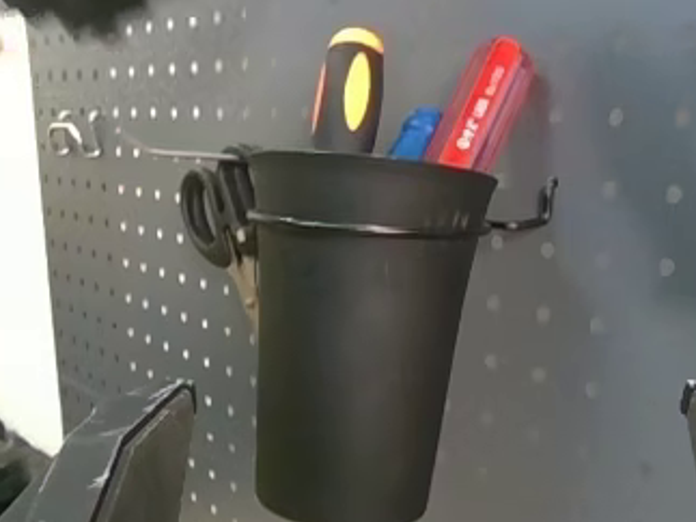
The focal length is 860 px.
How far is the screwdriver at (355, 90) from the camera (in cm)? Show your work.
Physical size ≈ 2.3 cm
Edge pixels: (317, 87), (379, 92)
Size in pixels = √((379 - 317)² + (92 - 87)²) = 62 px
Distance = focal length × physical size / size in pixels = 860 × 2.3 / 62 = 31.9 cm
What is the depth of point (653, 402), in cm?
30.3
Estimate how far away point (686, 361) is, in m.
0.291
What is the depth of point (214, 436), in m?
0.530
